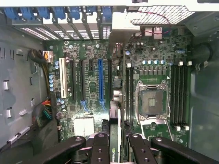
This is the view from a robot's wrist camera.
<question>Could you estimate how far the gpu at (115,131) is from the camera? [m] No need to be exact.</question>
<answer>About 0.13 m from the camera.</answer>
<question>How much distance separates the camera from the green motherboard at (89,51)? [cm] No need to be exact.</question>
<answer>I'd say 30 cm.</answer>
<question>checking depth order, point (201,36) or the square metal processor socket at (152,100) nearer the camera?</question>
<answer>That's point (201,36).</answer>
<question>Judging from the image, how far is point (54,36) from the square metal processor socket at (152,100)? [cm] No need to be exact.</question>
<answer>Around 25 cm, point to point.</answer>
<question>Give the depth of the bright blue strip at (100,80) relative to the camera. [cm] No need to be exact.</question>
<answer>About 30 cm.</answer>
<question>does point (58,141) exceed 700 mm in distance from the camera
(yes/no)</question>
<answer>no</answer>
